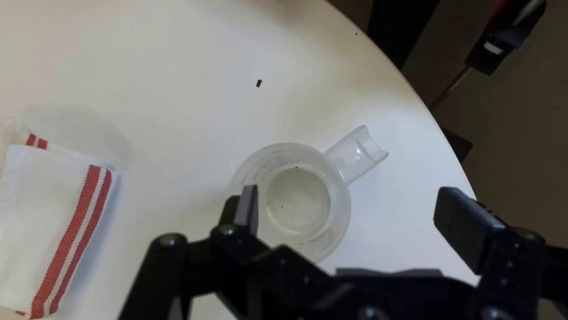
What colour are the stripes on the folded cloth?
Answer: Red
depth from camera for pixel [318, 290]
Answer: The camera sees pixel [318, 290] at a depth of 0.083 m.
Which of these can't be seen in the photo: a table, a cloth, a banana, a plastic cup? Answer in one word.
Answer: Banana
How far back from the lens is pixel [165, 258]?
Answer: The range from the camera to pixel [165, 258] is 0.100 m.
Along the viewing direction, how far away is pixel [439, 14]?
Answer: The distance between the lens and pixel [439, 14] is 1.011 m.
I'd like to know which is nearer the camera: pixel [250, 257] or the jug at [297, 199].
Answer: Between pixel [250, 257] and the jug at [297, 199], the lens is nearest to pixel [250, 257].
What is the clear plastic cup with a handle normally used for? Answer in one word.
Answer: Measuring
